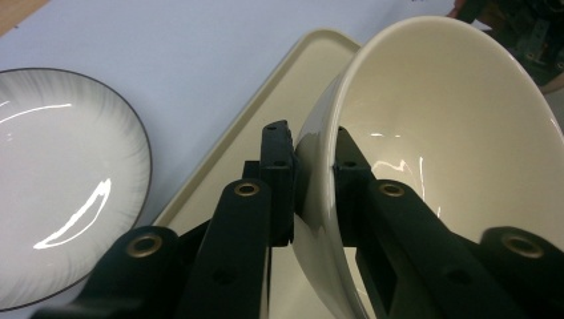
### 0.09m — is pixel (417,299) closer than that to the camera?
Yes

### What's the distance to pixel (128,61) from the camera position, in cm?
28.1cm

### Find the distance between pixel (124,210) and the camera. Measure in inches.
9.1in

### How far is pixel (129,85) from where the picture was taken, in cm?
27.4cm

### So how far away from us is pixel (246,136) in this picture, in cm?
27.6cm

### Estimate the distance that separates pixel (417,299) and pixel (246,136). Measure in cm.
23.9cm

